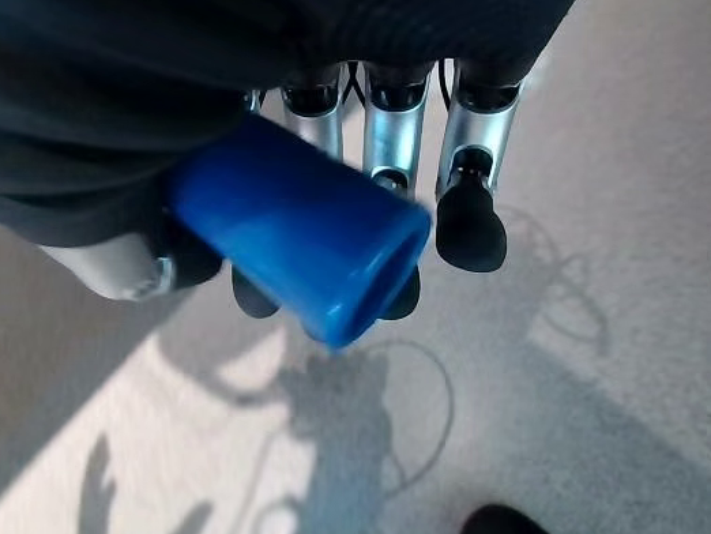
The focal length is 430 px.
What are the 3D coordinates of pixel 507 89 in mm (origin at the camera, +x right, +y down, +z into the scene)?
(39, -46, 115)

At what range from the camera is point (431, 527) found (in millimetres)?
352

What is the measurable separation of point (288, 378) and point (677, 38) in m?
0.558

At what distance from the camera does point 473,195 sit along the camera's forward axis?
0.410ft

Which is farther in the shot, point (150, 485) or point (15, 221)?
point (150, 485)

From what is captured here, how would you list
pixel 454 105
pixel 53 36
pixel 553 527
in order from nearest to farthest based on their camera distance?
pixel 53 36
pixel 454 105
pixel 553 527

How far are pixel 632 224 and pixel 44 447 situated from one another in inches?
23.64

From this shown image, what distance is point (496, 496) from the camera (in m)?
0.355

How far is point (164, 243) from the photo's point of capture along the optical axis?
96 millimetres

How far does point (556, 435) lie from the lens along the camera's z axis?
36.9cm

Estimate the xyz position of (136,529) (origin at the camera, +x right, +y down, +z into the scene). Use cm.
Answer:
(-19.2, 23.1, 36.4)

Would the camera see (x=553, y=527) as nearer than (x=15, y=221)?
No

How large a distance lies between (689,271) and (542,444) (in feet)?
0.691

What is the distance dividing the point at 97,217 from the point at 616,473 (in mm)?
421

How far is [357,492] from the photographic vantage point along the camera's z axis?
365 millimetres

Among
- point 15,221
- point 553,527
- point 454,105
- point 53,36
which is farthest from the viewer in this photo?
point 553,527

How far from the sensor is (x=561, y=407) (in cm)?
37.6

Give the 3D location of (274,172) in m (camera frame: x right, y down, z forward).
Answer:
(-0.016, -0.019, 0.087)

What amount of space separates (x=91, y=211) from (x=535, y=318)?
396 mm

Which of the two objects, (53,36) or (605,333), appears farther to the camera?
(605,333)

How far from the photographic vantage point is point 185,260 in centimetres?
10.2

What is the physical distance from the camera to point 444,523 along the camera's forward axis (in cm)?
35.2

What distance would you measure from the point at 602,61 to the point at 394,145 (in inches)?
18.51
